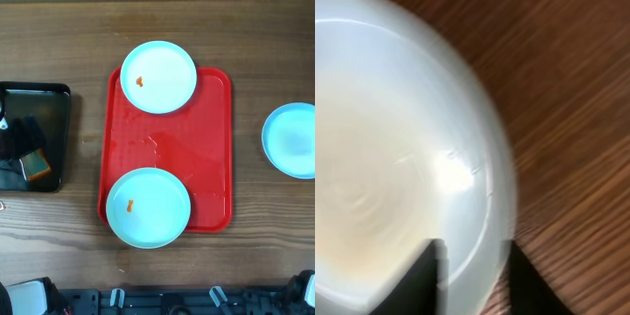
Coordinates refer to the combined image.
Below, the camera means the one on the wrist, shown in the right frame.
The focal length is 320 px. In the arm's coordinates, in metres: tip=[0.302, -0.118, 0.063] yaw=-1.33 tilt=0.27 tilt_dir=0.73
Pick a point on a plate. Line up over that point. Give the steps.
Plate: pixel (330, 159)
Spot straight below the gripper: (491, 180)
Error right in the picture ≈ -0.089 m
Error up in the picture ≈ 0.006 m
Picture right, in the arm's axes = (cos(yaw), sin(yaw)) = (cos(-1.33), sin(-1.33)) = (0.238, -0.971)
Picture up, in the arm's axes = (-sin(yaw), cos(yaw)) = (0.971, 0.238)
Move = error right * picture right + error up * picture up = -0.089 * (0.238, -0.971) + 0.006 * (0.971, 0.238) = (-0.015, 0.088) m
Goal = tip + move = (0.302, -0.118) + (-0.015, 0.088) = (0.287, -0.030) m
Distance to move = sqrt((-0.015)^2 + 0.088^2) = 0.089 m
Lined up before the move (within 0.02 m)? 0.089 >= 0.02, so no
